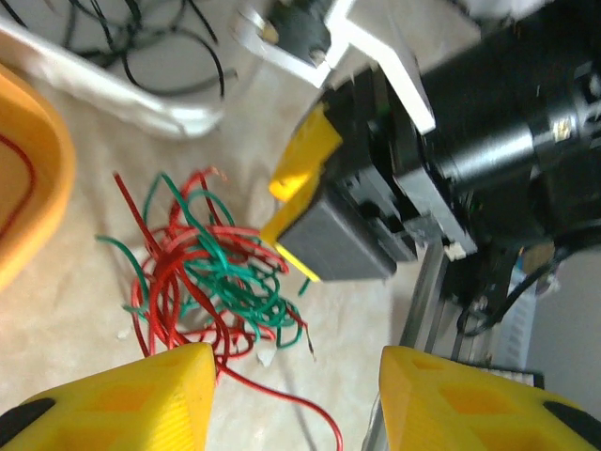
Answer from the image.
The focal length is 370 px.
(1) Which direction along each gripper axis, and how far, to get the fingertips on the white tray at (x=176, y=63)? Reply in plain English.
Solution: It's 9.5 cm left, 6.2 cm up and 24.4 cm forward.
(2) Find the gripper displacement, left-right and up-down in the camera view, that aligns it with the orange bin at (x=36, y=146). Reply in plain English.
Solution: 15.9 cm left and 1.9 cm up, roughly.
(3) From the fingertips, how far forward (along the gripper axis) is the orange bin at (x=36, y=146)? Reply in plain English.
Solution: The orange bin at (x=36, y=146) is 15.1 cm ahead.
